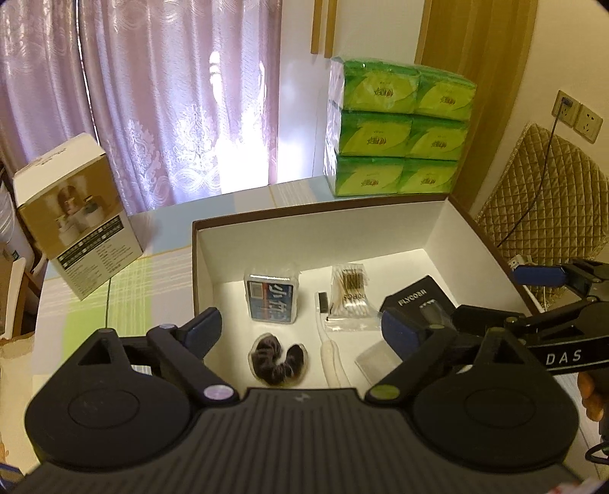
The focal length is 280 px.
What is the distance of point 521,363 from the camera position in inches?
2.50

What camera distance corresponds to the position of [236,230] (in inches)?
12.34

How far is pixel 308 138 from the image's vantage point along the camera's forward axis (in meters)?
1.279

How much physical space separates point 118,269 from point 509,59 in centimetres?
104.3

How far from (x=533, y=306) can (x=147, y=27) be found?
138.1 centimetres

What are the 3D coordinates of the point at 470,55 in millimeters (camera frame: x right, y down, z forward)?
(392, -437, 466)

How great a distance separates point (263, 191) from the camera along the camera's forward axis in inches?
20.73

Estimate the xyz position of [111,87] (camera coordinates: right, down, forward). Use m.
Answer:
(-0.788, -0.645, 0.843)

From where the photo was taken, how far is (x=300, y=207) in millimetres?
318

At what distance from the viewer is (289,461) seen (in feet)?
0.132

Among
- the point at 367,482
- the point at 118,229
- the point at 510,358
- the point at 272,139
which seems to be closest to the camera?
the point at 367,482

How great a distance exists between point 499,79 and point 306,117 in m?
0.840

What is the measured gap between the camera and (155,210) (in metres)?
0.470

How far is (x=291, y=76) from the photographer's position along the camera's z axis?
1.046m

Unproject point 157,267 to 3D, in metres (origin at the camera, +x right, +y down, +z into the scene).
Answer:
(-0.217, 0.037, 0.385)

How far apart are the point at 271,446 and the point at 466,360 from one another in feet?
0.242

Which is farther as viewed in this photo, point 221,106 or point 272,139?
point 272,139

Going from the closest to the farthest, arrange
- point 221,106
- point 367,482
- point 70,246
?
point 367,482, point 70,246, point 221,106

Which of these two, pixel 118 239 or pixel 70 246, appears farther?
pixel 118 239

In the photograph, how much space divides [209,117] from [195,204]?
84.9 centimetres

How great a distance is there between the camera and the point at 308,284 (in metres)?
0.385

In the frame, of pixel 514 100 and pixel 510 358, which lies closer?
pixel 510 358

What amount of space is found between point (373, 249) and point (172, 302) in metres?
0.294
